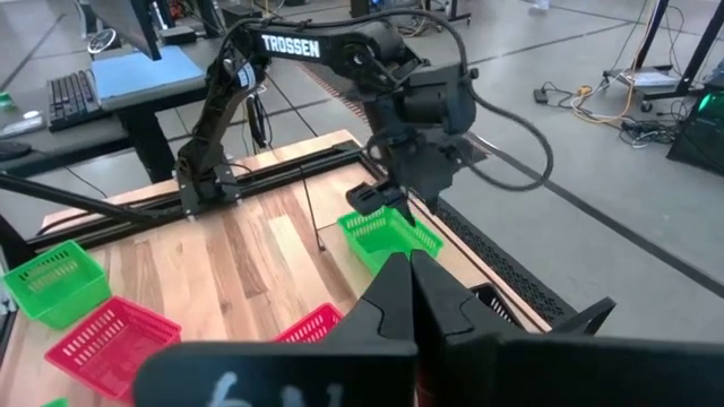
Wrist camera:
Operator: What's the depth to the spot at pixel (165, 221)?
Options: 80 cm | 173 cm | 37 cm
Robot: 80 cm
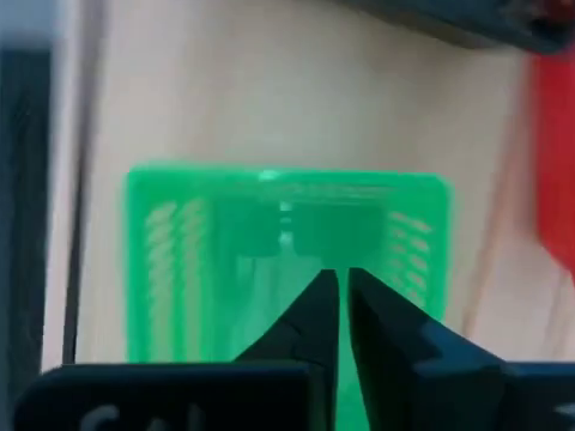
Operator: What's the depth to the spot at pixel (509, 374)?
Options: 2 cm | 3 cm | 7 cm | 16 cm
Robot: 3 cm
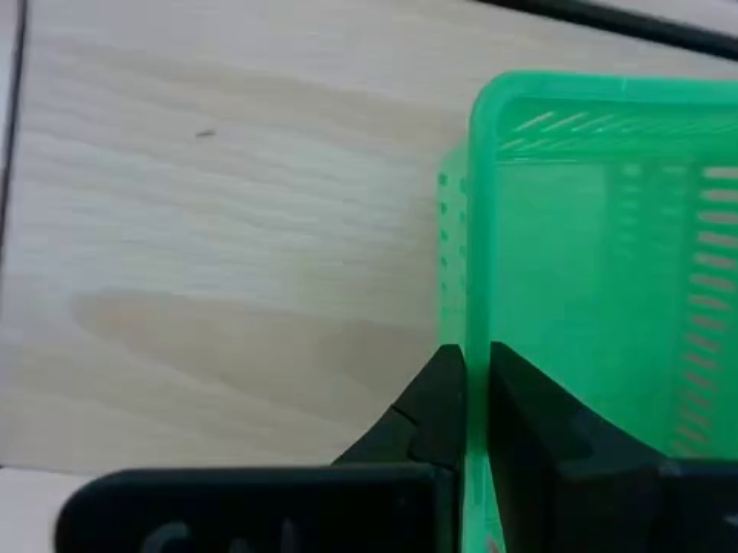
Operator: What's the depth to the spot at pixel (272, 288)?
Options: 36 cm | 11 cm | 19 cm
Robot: 19 cm
